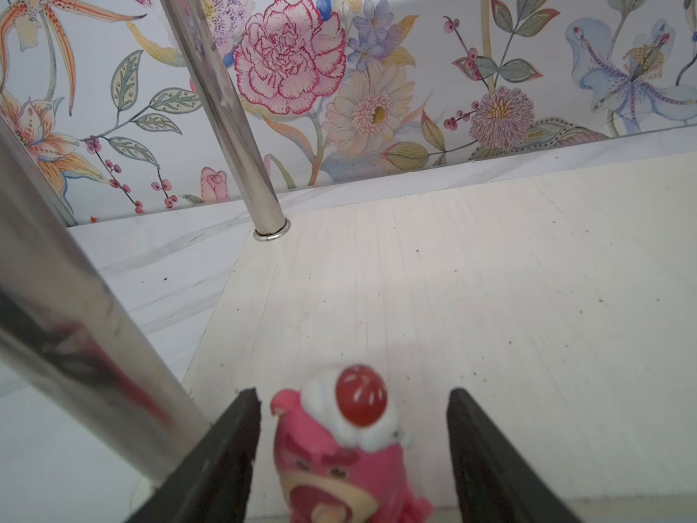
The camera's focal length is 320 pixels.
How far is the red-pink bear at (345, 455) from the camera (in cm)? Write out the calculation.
Physical size ≈ 3.5 cm
Edges: (278, 476), (403, 438)
Size in pixels = √((403 − 278)² + (476 − 438)²) = 131 px
Depth = focal length × physical size / size in pixels = 320 × 3.5 / 131 = 8.5 cm
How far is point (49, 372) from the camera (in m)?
0.081
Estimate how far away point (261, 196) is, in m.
0.240
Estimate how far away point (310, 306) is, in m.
0.187
